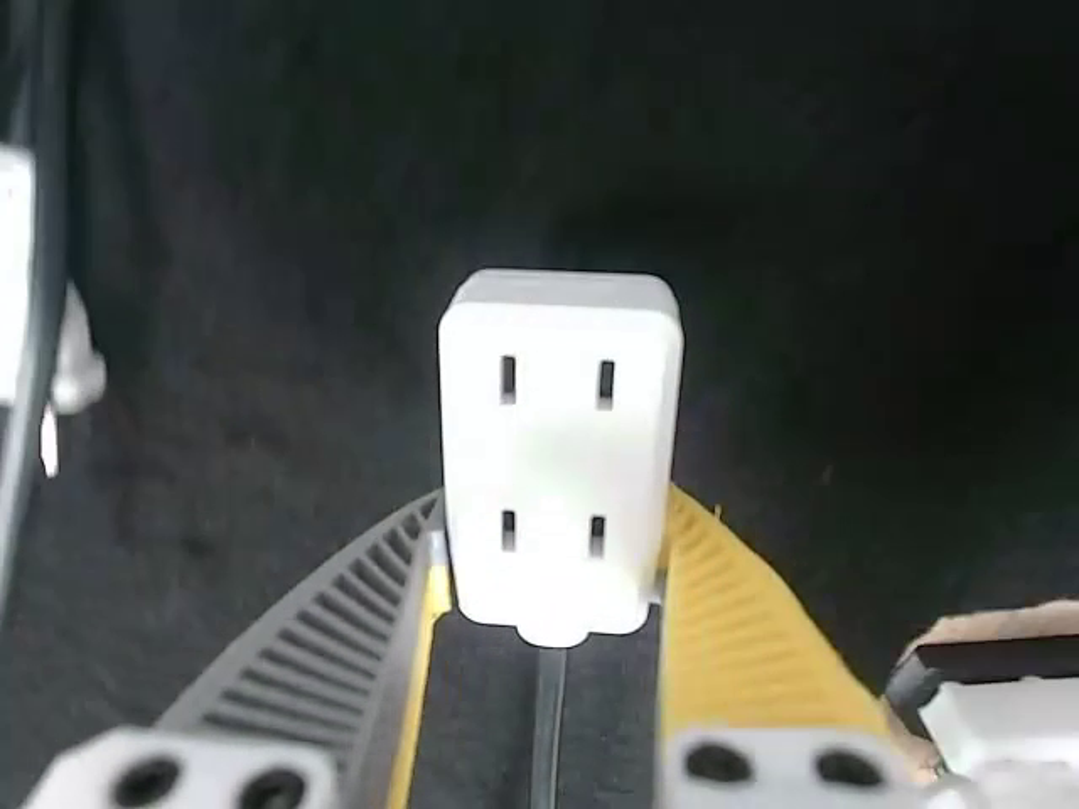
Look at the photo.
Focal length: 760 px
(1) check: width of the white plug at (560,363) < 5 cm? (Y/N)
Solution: Y
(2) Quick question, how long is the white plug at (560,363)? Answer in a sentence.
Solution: End to end, the white plug at (560,363) spans about 5.9 cm.
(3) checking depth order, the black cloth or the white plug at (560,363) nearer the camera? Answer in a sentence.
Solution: In the comparison between the black cloth and the white plug at (560,363), the closer to the camera is the white plug.
